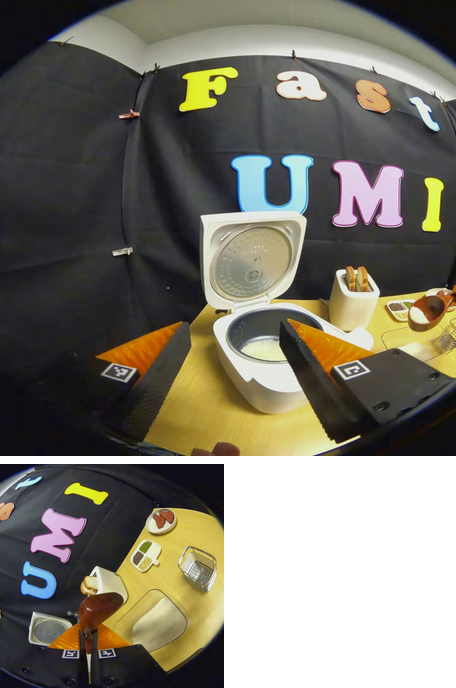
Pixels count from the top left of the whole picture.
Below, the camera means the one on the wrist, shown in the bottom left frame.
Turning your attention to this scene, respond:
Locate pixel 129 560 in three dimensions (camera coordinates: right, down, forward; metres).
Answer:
(0.107, -0.103, 0.588)

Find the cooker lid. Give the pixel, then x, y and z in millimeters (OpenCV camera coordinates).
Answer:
[47,630], at (-299, 320, 350)

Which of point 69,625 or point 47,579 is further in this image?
point 47,579

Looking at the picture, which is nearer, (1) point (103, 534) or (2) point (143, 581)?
(2) point (143, 581)

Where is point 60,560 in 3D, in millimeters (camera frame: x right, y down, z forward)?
(-332, -116, 579)

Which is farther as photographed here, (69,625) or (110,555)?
(110,555)

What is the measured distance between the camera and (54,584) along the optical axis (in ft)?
2.071

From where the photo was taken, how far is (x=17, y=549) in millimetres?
424

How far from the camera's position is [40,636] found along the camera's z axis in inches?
12.56

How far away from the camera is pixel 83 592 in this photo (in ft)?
1.425

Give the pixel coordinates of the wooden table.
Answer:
(199, 535)

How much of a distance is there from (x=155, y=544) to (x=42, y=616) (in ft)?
2.135

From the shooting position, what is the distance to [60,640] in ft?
0.232

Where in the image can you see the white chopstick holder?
(110, 584)

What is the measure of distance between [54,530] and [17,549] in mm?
310

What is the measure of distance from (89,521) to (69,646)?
0.653 meters

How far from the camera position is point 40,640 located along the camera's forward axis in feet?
1.021

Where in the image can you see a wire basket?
(199, 568)

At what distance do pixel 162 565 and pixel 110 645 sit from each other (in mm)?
388

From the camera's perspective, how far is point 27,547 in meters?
0.452

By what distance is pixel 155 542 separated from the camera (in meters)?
0.427
